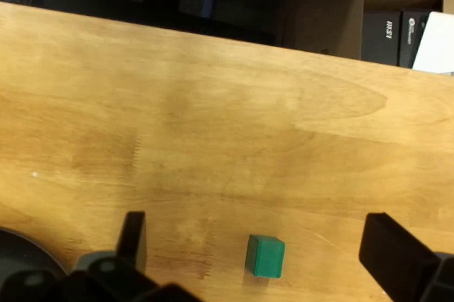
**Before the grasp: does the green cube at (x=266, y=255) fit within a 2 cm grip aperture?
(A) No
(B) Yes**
A

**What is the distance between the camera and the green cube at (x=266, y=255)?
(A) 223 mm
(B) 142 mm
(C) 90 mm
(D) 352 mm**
D

